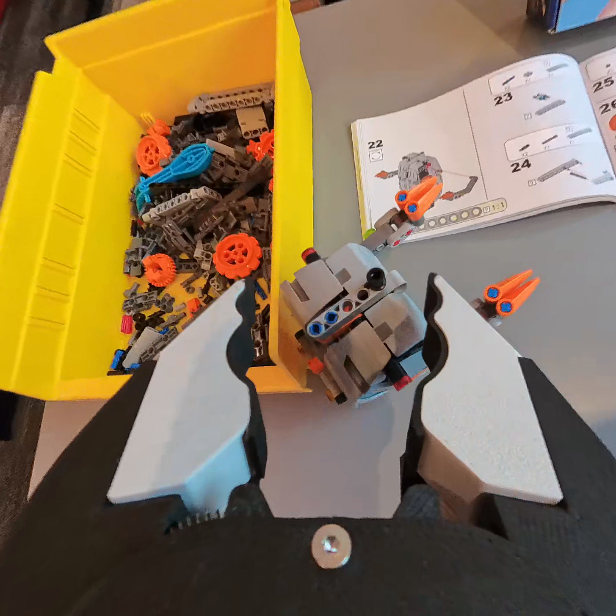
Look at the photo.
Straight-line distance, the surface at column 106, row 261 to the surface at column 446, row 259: 29.4 cm.
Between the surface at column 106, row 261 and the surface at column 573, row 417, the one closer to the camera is the surface at column 573, row 417.
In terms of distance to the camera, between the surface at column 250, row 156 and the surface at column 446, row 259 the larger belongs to the surface at column 250, row 156.
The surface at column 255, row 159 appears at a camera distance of 30.6 cm.
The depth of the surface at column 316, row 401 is 25.8 cm.
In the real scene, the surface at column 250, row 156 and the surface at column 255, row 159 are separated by 0.6 cm, point to point.
